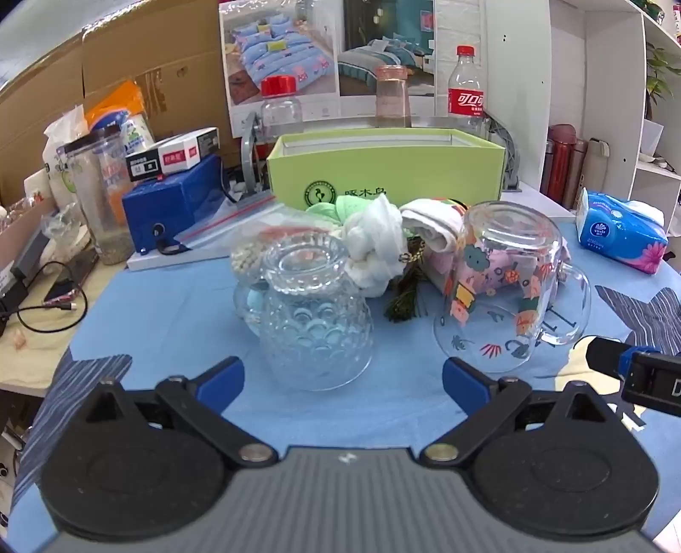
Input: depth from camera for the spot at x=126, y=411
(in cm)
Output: 6.2cm
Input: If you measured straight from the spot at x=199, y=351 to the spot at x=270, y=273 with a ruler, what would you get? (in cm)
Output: 11.1cm
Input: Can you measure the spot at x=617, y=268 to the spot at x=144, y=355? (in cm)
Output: 53.0cm
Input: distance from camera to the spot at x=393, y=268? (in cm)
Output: 23.3cm
